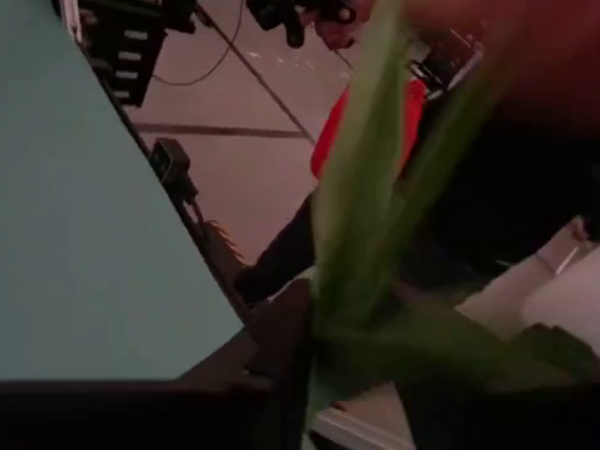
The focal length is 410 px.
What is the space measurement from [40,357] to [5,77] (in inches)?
14.89

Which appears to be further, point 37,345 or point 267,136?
point 267,136

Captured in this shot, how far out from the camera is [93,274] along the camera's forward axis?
15.84 inches

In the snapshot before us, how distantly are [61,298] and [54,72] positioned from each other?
0.361 m

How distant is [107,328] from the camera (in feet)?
1.234

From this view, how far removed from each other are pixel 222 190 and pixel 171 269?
1598 mm

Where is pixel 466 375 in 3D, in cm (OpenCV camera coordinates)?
(2.5, 2.3, 6.0)

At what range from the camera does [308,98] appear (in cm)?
328.0

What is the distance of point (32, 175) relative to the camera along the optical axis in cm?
44.1

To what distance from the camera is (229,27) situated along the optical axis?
3448 millimetres

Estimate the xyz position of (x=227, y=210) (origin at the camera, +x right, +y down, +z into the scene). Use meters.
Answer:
(-0.342, -0.068, 1.934)

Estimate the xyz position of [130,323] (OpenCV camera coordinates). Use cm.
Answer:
(-16.1, 9.4, 38.9)

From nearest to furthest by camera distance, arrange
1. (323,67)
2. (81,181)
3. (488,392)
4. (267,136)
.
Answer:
(488,392) → (81,181) → (267,136) → (323,67)

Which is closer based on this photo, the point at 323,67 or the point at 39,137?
the point at 39,137

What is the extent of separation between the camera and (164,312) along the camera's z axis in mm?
413

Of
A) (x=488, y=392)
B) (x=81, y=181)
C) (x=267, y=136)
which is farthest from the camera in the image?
(x=267, y=136)

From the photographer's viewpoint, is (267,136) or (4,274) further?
(267,136)

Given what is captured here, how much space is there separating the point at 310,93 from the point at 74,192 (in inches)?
122.03

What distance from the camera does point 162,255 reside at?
18.03 inches

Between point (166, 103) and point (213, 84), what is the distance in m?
0.503

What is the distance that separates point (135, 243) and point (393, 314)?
0.416m

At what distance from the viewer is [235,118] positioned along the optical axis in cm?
252.5

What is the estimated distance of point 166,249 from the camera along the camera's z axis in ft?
1.529
